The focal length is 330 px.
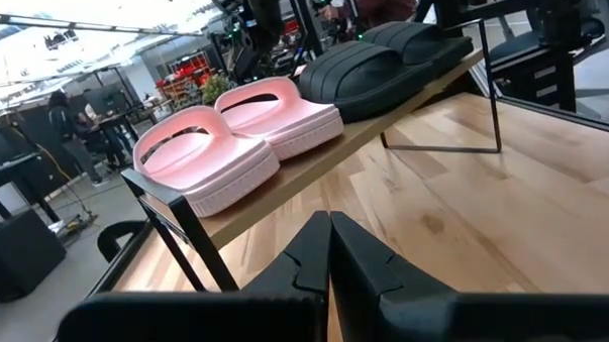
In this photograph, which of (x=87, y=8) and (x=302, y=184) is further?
(x=87, y=8)

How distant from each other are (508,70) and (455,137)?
0.309m

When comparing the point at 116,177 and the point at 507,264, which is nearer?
the point at 507,264

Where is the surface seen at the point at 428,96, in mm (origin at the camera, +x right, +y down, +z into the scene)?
(127, -76, 333)

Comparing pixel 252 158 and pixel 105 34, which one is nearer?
pixel 252 158

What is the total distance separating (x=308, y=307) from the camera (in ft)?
0.113

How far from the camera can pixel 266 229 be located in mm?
507

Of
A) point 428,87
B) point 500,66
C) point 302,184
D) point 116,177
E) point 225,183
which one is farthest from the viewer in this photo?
point 116,177

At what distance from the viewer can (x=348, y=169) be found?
59.6 cm

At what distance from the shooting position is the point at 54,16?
12.784ft

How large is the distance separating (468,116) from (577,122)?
0.177m

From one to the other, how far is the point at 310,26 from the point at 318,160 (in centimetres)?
51.5

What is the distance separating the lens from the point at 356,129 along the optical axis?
0.980 ft

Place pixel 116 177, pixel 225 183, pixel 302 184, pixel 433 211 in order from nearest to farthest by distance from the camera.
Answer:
pixel 225 183
pixel 302 184
pixel 433 211
pixel 116 177

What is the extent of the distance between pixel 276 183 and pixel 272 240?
0.781ft

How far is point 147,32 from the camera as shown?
4.366m

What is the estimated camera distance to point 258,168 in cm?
23.4

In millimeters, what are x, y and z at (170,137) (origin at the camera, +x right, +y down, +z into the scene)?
(-140, -35, 340)

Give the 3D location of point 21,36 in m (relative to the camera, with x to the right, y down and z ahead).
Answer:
(-3.320, -1.577, 3.801)

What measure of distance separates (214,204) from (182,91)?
191.57 inches

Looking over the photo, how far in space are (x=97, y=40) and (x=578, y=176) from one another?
510.9 cm

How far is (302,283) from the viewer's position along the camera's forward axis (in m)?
0.061

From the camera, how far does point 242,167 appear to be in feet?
0.744
